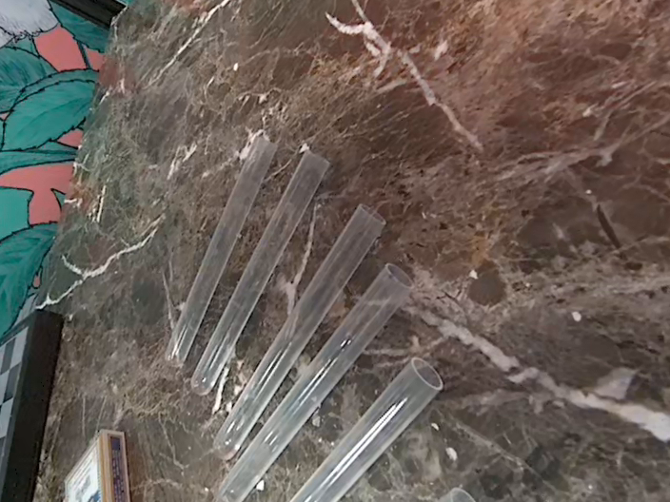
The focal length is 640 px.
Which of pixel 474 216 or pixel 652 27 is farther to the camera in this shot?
pixel 474 216

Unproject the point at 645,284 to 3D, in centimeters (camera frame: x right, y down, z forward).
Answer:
(9.7, 0.9, 21.2)

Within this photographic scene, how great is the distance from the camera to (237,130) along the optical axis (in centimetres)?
44.2

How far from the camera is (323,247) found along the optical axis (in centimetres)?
33.4

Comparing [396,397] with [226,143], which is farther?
[226,143]

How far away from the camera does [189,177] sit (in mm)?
478

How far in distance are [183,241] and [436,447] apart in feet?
0.87

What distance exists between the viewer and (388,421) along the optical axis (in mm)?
271

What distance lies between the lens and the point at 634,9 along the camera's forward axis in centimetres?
23.9

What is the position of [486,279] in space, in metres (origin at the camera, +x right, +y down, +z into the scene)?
(0.058, 0.010, 0.256)

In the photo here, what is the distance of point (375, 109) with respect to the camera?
1.096 ft

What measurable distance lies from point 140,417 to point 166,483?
6.2cm

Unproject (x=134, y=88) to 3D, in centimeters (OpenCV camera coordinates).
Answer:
(-20.4, -15.3, 62.3)

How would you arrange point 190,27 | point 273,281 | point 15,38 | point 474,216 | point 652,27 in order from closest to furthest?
point 652,27, point 474,216, point 273,281, point 190,27, point 15,38

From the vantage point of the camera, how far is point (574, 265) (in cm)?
23.1

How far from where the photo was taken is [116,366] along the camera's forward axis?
48.6 cm

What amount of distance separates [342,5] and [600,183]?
210 millimetres

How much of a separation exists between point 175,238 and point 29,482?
0.25m

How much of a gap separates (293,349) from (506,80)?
0.16m

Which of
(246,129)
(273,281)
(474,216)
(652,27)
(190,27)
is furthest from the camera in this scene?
(190,27)

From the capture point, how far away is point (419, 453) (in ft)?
0.85

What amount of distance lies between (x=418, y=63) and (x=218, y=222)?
6.95 inches

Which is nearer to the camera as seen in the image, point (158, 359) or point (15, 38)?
point (158, 359)
